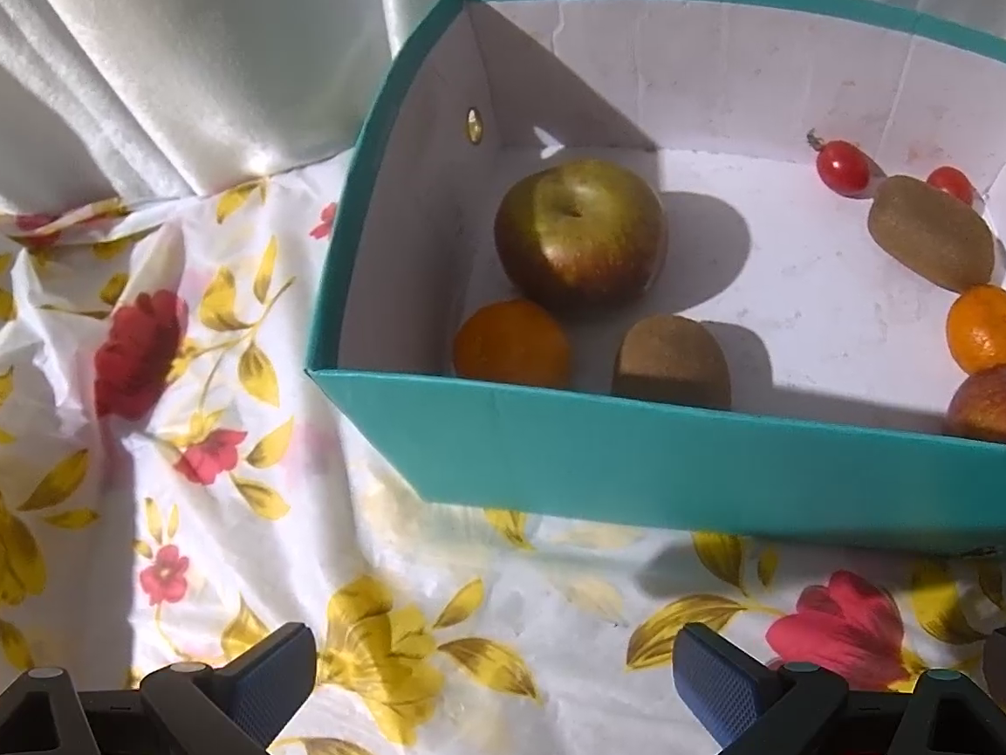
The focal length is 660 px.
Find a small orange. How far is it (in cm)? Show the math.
Pixel: (511, 340)
Opposite edges: (455, 335), (570, 346)
Span in pixels = sqrt((570 - 455)**2 + (346 - 335)**2) = 116 px
Actual span ~ 4.4 cm
Distance = focal length * actual span / span in pixels = 660 * 4.4 / 116 = 25.0 cm
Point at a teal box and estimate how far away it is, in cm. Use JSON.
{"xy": [695, 80], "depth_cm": 25.6}
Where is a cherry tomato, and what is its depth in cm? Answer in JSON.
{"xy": [947, 179], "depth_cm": 24.5}
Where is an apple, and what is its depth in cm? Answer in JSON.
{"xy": [578, 230], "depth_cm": 22.7}
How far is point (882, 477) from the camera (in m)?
0.151
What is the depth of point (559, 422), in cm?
16.0
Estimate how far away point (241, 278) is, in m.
0.328
